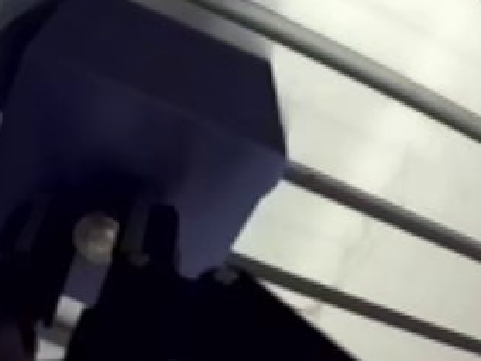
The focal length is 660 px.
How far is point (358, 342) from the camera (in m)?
0.305
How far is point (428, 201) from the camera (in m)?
0.263
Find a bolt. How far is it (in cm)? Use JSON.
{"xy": [97, 227], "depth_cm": 16.7}
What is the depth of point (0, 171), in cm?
17.9
